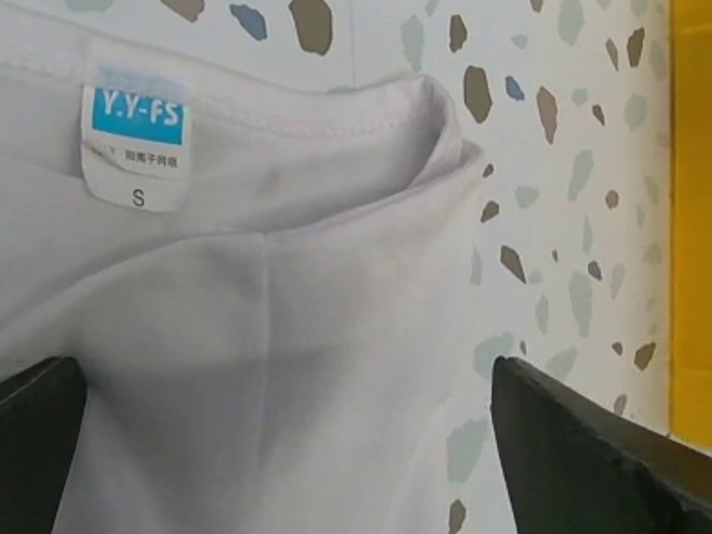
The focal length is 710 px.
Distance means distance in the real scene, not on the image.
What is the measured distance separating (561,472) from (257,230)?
9.9 centimetres

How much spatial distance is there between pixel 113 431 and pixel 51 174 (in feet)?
0.19

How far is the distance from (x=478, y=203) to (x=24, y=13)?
147mm

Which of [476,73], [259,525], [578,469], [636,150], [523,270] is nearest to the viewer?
[578,469]

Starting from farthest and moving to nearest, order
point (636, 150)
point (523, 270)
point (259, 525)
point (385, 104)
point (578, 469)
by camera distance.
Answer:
point (636, 150)
point (523, 270)
point (385, 104)
point (259, 525)
point (578, 469)

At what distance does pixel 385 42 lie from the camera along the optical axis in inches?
8.30

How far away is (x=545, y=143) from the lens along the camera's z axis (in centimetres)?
26.5

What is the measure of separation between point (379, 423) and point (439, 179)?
0.07 meters

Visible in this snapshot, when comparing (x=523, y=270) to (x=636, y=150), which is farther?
(x=636, y=150)

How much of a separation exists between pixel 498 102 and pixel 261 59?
98mm

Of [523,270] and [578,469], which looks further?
[523,270]

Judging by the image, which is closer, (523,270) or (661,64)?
(523,270)

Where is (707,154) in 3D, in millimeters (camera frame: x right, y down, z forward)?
(153, -49, 313)

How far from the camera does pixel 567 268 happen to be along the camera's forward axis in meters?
0.28

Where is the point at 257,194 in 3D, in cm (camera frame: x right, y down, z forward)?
(-2.5, -1.9, 18.1)

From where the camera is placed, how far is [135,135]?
158mm

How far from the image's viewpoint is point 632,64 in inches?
12.05

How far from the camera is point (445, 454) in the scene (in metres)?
0.23

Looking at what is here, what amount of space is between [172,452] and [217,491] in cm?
1.6

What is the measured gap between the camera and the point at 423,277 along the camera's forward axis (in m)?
0.21

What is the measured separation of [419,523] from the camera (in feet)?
0.71

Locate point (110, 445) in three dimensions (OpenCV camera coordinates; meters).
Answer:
(-0.054, 0.039, 0.155)

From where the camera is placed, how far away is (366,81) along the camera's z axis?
8.14 inches
